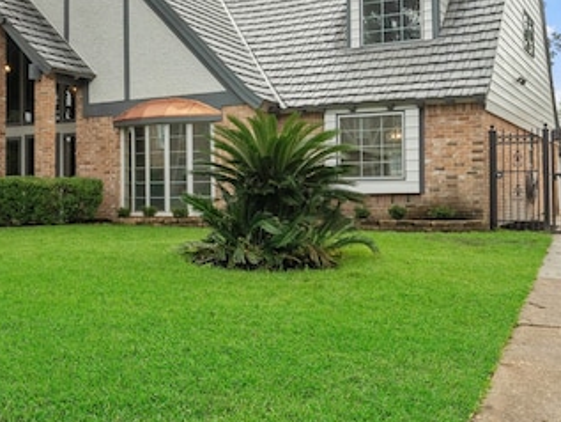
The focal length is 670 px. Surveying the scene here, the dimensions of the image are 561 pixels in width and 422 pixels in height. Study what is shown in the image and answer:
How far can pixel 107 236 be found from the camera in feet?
38.0

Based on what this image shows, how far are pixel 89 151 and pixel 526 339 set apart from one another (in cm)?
1229

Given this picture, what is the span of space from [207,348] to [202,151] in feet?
33.5

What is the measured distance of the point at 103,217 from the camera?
50.2 ft

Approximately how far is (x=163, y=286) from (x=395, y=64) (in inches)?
378

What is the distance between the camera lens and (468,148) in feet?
44.6

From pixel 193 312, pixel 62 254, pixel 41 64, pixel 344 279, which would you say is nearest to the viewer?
pixel 193 312

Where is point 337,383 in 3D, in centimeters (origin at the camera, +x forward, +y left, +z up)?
(387, -31, -96)

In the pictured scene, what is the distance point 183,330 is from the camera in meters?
4.88

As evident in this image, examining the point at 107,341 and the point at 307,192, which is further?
the point at 307,192

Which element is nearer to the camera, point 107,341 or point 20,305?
point 107,341

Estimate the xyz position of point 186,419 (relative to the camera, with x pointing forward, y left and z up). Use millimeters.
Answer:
(3314, 462, -1007)

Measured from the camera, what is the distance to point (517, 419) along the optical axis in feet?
12.0

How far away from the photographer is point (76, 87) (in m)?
15.5

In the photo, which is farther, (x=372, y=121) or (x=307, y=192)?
(x=372, y=121)

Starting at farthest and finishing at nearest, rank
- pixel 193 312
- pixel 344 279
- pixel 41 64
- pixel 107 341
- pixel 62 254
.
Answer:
pixel 41 64
pixel 62 254
pixel 344 279
pixel 193 312
pixel 107 341

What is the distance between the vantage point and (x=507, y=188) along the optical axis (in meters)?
15.1

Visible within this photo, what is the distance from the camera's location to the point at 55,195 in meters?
14.3

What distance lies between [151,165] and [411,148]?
5732mm

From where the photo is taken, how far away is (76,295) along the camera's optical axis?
6001mm

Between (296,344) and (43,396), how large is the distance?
5.72 ft

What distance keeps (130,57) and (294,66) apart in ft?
12.6

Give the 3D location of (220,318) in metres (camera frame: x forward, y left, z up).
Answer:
(5.27, 0.48, -0.83)
